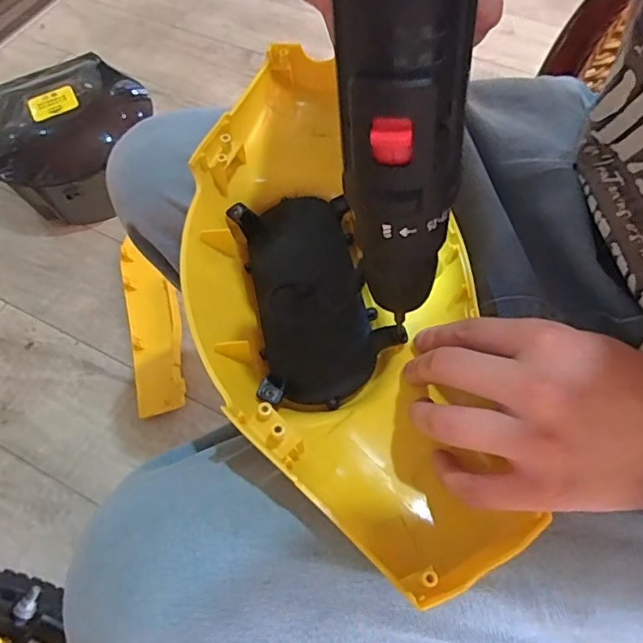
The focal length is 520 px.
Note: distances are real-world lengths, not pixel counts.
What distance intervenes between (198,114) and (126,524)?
0.311 m

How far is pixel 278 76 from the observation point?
0.412 metres

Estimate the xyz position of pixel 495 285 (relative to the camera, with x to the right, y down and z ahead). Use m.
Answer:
(0.118, -0.024, 0.356)

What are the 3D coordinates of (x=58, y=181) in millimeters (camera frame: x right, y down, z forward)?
(-445, -236, 887)

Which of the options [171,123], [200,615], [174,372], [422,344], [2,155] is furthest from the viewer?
[2,155]

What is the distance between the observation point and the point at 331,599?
0.846 feet

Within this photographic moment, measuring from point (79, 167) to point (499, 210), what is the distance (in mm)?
770

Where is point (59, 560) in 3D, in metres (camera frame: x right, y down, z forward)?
(-0.355, 0.324, 0.712)

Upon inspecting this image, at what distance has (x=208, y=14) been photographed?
130.3cm

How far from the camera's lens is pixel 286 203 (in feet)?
1.266

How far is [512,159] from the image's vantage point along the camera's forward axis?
38.1 cm

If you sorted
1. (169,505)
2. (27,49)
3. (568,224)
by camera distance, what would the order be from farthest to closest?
(27,49) > (568,224) > (169,505)

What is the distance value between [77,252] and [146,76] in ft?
1.622

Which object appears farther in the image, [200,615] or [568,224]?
[568,224]

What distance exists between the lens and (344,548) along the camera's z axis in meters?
0.266

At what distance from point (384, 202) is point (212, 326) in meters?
0.151

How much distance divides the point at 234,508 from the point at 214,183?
0.217 metres

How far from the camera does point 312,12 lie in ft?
4.193

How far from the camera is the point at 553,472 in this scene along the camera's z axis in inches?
9.03

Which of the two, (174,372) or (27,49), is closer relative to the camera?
(174,372)

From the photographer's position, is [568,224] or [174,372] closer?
[568,224]

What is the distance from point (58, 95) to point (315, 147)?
0.700 metres

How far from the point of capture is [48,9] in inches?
51.73
